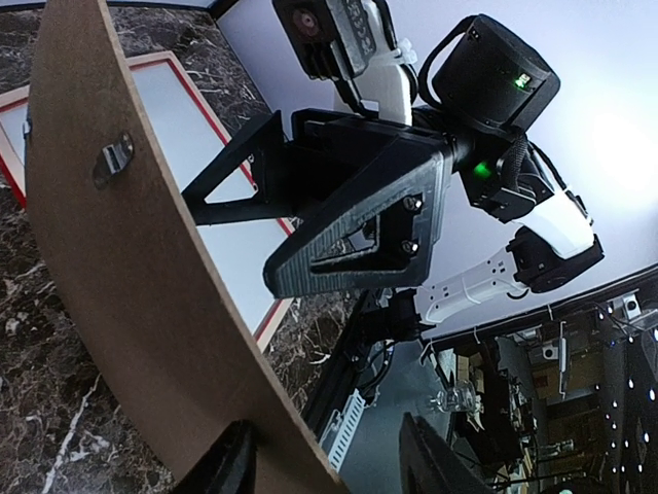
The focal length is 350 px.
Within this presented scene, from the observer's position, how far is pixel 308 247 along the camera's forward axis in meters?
0.12

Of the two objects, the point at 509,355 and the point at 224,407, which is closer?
the point at 224,407

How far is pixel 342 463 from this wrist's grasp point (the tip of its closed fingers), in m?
0.51

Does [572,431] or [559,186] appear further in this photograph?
[572,431]

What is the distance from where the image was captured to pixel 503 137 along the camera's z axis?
8.23 inches

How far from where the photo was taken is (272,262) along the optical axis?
0.12 metres

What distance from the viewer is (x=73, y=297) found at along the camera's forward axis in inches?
8.40

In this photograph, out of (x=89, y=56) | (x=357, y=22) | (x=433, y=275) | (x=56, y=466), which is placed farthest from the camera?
(x=433, y=275)

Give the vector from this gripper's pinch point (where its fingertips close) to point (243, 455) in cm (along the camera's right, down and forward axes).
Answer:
(-2.2, -0.1, -1.4)

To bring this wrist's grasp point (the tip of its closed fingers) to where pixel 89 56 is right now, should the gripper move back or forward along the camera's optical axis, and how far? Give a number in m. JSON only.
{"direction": "back", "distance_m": 0.019}

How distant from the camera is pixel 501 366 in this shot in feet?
10.22

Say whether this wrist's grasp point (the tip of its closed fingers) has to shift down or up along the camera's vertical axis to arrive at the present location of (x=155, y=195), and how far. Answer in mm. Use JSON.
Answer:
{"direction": "up", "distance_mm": 66}

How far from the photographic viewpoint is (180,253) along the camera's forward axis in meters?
0.08

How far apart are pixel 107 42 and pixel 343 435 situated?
0.59m

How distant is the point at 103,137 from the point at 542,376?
5.17 m

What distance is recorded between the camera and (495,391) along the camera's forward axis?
3038 millimetres

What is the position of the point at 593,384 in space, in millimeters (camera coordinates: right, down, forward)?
(3338, 1660, 3177)

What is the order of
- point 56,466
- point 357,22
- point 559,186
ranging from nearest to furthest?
point 357,22
point 56,466
point 559,186

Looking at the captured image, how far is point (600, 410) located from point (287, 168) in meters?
5.01

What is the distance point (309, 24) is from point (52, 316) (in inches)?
12.63

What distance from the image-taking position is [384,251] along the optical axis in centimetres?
15.6

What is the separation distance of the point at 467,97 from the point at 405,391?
0.71 metres

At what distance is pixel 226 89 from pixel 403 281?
0.58m

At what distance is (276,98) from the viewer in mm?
751

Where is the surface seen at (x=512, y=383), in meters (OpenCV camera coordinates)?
(2.004, 1.406, 3.118)

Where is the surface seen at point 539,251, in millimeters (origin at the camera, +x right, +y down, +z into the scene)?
(303, 5, 424)

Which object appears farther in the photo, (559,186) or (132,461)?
(559,186)
